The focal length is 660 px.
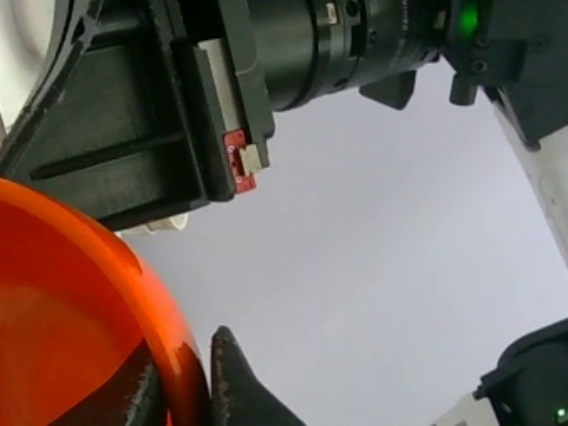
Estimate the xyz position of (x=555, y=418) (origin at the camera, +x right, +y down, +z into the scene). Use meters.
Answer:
(0.158, 0.120, 0.388)

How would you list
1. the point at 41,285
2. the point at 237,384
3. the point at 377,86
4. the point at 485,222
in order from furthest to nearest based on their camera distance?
the point at 485,222 → the point at 377,86 → the point at 41,285 → the point at 237,384

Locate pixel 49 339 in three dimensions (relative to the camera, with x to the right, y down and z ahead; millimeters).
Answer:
(-61, 33, 163)

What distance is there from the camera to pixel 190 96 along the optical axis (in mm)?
208

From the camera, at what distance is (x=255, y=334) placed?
0.764 meters

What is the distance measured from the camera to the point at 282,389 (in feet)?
2.594

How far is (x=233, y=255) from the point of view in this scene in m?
0.731

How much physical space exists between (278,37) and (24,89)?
0.289 metres

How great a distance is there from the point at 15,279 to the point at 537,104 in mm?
207

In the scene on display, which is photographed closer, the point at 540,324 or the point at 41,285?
the point at 41,285

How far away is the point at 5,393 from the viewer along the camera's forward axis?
0.547 feet

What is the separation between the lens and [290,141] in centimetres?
69.2

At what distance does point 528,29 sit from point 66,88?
6.34 inches

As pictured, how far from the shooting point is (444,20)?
265mm

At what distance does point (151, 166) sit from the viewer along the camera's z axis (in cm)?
21.6

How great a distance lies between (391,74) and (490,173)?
46.2 cm

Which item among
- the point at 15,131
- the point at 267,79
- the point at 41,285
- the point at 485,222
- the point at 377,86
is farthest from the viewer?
the point at 485,222

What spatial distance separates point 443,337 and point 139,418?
71.7cm

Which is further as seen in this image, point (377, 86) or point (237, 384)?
point (377, 86)

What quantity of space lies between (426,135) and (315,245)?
0.164m

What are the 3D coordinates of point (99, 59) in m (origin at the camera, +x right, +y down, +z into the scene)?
(-0.058, -0.048, 0.205)

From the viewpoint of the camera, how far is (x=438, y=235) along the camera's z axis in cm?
73.0

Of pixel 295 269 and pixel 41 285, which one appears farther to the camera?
pixel 295 269
